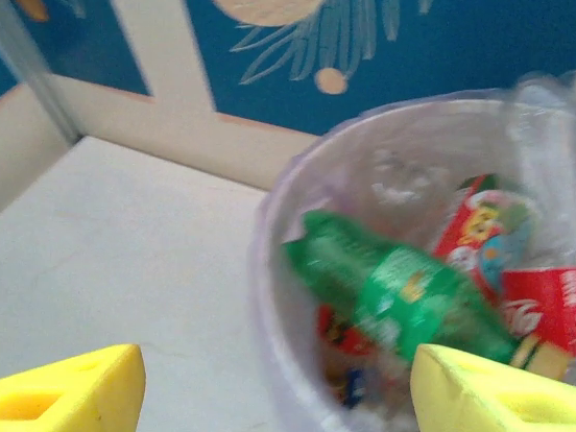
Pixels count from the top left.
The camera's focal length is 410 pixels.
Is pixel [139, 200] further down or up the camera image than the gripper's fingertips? up
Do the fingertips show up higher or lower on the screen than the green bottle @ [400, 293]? lower
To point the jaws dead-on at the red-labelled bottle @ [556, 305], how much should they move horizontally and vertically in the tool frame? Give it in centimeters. right: 14.8 cm, down: 6.5 cm
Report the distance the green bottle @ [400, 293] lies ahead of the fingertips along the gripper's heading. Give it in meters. approximately 0.109 m
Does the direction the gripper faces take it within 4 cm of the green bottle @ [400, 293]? no
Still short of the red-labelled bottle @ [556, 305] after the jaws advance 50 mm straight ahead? yes
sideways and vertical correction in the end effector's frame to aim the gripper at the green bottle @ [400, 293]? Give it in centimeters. right: 6.5 cm, down: 6.1 cm
